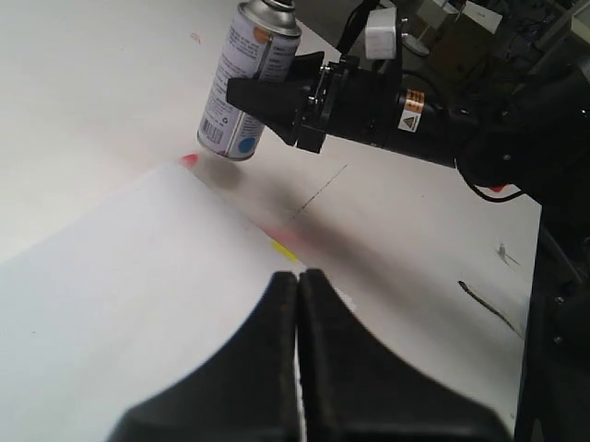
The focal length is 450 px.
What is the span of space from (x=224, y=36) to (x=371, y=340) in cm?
67.5

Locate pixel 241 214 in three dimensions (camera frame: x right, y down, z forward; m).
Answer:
(-0.051, 0.013, 0.448)

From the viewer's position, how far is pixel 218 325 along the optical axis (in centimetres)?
35.6

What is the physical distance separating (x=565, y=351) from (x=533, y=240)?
0.751 ft

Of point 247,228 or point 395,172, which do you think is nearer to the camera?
point 247,228

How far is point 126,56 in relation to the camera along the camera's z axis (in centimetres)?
54.5

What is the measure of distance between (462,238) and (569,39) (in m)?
3.177

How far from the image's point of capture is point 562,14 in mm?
3434

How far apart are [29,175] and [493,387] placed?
18.35 inches

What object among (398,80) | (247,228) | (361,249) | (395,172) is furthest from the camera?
(395,172)

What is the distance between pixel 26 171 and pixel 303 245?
0.838 feet

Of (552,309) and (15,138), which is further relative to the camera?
(552,309)

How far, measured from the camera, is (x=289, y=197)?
0.504 meters

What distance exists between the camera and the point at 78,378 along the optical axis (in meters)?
0.288

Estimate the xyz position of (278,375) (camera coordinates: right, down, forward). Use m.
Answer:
(-0.002, 0.026, 0.068)

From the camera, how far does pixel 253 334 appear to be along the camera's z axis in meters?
0.083

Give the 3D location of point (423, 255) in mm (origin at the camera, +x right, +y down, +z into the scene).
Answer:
(155, 66, 543)

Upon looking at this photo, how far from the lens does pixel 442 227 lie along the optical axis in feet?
1.977

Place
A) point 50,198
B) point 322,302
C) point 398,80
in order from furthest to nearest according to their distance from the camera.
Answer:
point 50,198
point 398,80
point 322,302

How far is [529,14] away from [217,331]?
400.6 cm

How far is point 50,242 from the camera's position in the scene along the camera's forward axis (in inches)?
13.41

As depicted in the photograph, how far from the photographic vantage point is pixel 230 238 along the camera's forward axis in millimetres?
422

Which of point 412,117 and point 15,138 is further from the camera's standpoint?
point 15,138
